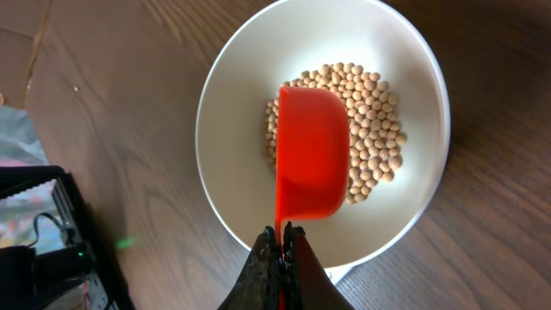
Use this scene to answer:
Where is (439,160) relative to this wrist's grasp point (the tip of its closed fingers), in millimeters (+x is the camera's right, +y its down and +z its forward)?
(75, -32, 30)

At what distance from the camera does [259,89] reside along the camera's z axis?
237mm

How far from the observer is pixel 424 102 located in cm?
16.1

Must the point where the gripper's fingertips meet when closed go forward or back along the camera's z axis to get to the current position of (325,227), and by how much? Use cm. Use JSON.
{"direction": "forward", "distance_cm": 10.9}

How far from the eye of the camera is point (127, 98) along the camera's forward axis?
459mm

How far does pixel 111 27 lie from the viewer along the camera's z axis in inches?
19.40

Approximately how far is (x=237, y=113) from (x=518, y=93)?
0.20m

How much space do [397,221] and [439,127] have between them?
53 millimetres

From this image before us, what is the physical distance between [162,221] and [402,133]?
34.7 centimetres

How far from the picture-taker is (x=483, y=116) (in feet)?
0.65

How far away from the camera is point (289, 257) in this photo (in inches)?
2.99

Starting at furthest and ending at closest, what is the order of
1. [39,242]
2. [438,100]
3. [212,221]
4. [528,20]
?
1. [39,242]
2. [212,221]
3. [528,20]
4. [438,100]

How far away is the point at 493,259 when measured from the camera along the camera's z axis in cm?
19.4

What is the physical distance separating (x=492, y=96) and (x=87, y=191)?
2.077 feet

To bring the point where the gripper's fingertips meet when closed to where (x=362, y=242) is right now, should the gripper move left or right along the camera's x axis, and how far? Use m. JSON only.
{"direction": "right", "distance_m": 0.051}

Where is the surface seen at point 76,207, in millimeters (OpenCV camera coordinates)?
(-380, 105, 535)

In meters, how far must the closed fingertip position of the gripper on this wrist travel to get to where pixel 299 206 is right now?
0.02

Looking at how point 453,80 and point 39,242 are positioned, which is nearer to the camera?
point 453,80

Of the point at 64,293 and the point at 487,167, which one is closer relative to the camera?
the point at 487,167

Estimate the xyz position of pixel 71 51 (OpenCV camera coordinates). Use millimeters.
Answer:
(-427, -217, 587)

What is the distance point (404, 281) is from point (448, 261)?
38mm

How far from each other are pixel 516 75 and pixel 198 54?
1.066 ft

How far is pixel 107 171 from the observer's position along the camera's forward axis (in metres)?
0.50

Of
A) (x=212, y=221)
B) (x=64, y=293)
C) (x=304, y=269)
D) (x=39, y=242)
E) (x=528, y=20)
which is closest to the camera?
(x=304, y=269)

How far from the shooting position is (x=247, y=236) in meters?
0.19

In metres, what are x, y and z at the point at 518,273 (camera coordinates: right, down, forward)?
(0.166, 0.081, 0.187)

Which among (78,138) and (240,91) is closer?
(240,91)
